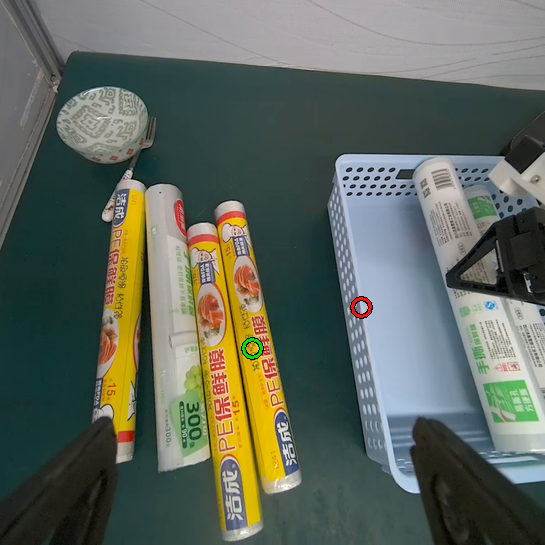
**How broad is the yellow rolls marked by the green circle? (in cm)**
Approx. 3.7 centimetres.

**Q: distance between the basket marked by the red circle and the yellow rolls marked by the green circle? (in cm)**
Approx. 12.0 centimetres.

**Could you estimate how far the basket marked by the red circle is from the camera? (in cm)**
Approx. 30.8 centimetres.

